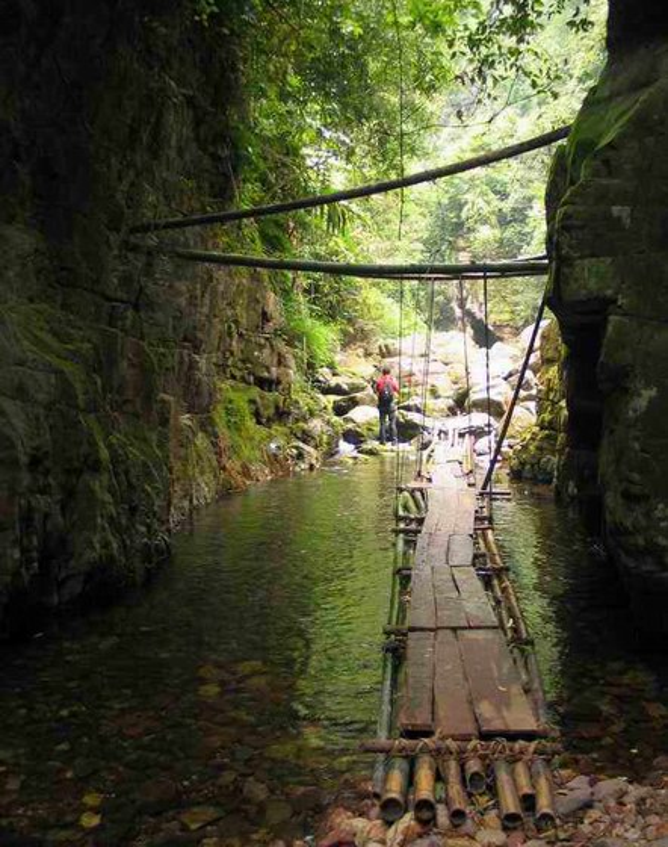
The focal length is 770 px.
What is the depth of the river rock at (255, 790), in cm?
397.5
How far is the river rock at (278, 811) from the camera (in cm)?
378.7
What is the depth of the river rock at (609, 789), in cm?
369.5
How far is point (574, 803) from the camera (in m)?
3.561
